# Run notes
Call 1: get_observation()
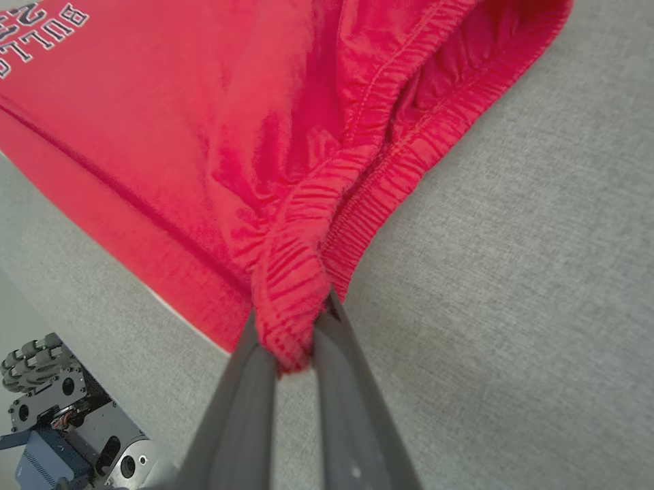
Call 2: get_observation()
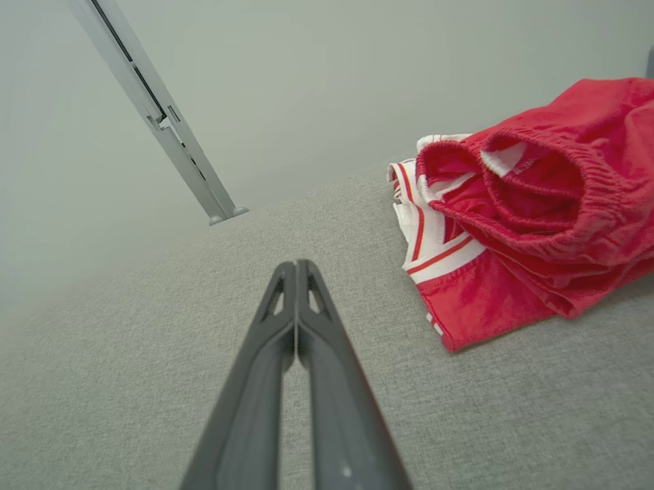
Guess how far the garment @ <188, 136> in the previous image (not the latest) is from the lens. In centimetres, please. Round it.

The camera is separated from the garment @ <188, 136> in the previous image (not the latest) by 17 centimeters.

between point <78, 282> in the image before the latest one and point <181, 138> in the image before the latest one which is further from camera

Seen from the camera, of point <78, 282> in the image before the latest one and point <181, 138> in the image before the latest one the further one is point <78, 282> in the image before the latest one.

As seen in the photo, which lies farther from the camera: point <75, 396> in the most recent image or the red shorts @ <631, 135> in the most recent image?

Of the pair point <75, 396> in the most recent image and the red shorts @ <631, 135> in the most recent image, the one farther out is point <75, 396> in the most recent image.

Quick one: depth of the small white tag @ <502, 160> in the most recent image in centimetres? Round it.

The scene depth at the small white tag @ <502, 160> in the most recent image is 20 centimeters.

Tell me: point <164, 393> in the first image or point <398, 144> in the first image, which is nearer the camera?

Checking point <164, 393> in the first image against point <398, 144> in the first image, the one with less depth is point <398, 144> in the first image.

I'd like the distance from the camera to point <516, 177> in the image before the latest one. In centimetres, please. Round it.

Point <516, 177> in the image before the latest one has a depth from the camera of 15 centimeters.

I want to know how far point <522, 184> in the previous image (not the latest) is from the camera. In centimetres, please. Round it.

From the lens, point <522, 184> in the previous image (not the latest) is about 15 centimeters away.

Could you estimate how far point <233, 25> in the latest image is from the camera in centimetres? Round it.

Measured from the camera, point <233, 25> in the latest image is 58 centimeters away.

